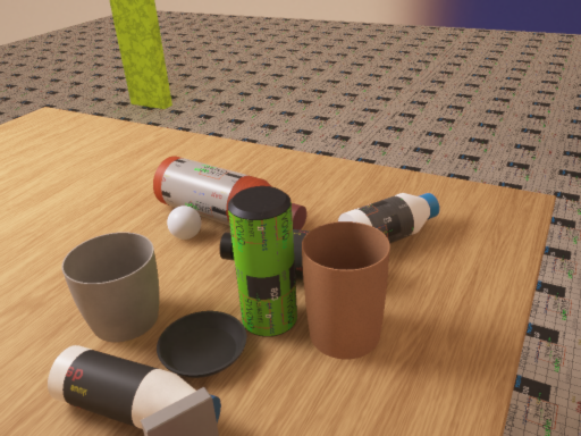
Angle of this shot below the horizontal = 31 degrees
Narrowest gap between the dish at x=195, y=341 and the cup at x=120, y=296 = 22 millimetres
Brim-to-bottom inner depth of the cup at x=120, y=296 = 72 millimetres
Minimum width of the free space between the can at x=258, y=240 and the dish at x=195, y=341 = 4 millimetres
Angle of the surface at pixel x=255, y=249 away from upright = 0 degrees
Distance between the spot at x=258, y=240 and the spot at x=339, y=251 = 90 millimetres
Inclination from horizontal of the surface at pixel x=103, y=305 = 86 degrees
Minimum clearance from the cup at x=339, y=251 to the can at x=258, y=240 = 10 millimetres
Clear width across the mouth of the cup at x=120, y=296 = 78 millimetres
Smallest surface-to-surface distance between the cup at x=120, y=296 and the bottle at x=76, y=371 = 31 millimetres
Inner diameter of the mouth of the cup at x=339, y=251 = 70 millimetres
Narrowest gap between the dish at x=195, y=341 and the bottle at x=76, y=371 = 13 millimetres
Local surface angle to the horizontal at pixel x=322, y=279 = 89 degrees
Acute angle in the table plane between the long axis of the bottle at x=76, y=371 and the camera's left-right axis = 21 degrees
